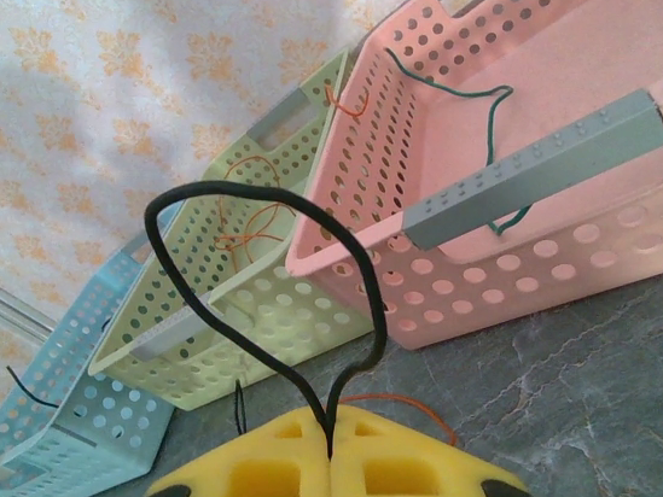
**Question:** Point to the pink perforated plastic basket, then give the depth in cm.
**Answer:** [544, 243], 17 centimetres

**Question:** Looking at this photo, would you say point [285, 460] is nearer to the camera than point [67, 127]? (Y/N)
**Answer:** Y

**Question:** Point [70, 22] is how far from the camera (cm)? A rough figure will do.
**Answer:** 46 centimetres

